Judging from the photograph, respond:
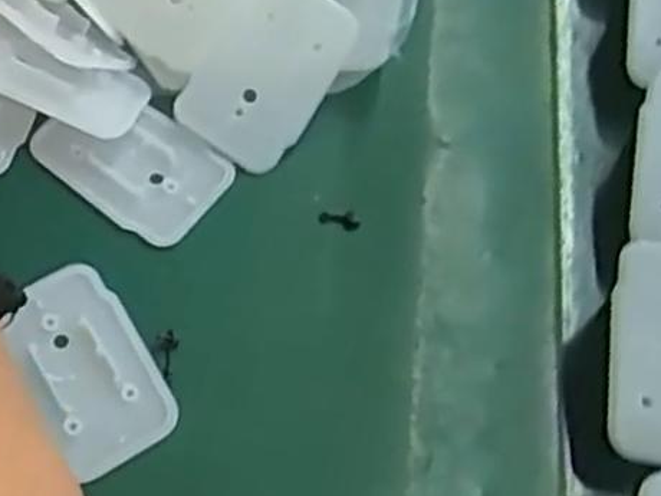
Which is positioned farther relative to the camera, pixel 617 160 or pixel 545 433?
pixel 617 160

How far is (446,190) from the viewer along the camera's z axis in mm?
356

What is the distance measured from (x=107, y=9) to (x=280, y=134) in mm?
80

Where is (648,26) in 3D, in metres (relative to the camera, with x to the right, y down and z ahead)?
(0.116, -0.081, 0.368)

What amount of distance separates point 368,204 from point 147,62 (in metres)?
0.10

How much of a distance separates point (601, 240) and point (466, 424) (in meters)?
0.10

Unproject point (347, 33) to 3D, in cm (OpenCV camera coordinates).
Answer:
(0.6, -7.8, 36.1)

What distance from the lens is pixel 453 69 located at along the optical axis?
15.07 inches

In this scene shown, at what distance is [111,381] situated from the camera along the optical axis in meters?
0.31

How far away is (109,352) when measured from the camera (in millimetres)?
318

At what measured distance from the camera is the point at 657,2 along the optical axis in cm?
36.9

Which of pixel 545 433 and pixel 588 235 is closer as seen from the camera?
pixel 545 433

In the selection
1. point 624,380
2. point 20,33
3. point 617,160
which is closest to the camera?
point 624,380

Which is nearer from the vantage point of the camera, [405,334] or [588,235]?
[405,334]

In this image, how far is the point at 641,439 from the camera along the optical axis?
308 mm

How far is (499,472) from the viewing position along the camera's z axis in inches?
12.31

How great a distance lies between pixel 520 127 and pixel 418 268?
2.99 inches

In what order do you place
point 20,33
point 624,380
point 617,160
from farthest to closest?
point 617,160 → point 20,33 → point 624,380

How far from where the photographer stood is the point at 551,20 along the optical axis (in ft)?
1.34

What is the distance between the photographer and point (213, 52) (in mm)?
354

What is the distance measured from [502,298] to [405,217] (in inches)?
1.71

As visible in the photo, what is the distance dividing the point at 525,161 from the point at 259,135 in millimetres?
100

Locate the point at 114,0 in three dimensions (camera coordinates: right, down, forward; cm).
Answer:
(-8.0, -9.2, 35.9)
